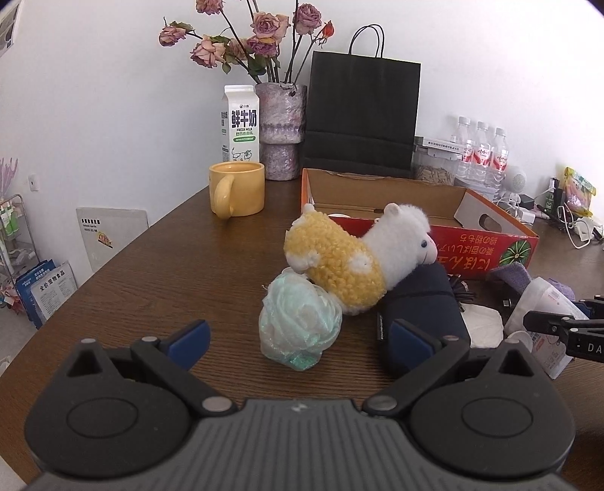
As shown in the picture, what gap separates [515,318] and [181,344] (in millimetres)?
271

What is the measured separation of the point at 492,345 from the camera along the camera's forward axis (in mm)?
203

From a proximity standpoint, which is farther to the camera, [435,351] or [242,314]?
[242,314]

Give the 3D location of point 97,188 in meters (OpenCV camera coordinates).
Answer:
(-0.789, -0.249, 0.872)

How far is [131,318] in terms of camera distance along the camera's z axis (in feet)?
0.756

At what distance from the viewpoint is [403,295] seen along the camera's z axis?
23.4cm

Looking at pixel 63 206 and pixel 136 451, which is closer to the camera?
pixel 136 451

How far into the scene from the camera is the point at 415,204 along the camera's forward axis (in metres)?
0.505

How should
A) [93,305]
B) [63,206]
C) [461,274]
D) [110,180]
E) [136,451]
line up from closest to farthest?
[136,451], [93,305], [461,274], [110,180], [63,206]

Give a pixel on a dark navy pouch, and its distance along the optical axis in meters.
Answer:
(419, 302), 0.219 meters

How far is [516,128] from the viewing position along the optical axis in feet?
1.963

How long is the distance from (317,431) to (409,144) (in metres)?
0.656

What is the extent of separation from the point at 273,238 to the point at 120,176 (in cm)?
79.2

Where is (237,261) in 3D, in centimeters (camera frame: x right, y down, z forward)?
(-7.6, 1.1, 33.5)

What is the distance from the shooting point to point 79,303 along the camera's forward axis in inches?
9.29

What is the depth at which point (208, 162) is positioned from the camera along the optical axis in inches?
30.89

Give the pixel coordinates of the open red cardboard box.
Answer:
(472, 242)

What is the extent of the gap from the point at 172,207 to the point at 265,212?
0.542 metres

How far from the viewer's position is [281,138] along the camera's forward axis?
61.7cm

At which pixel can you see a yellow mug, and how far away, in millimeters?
(236, 193), 435 millimeters
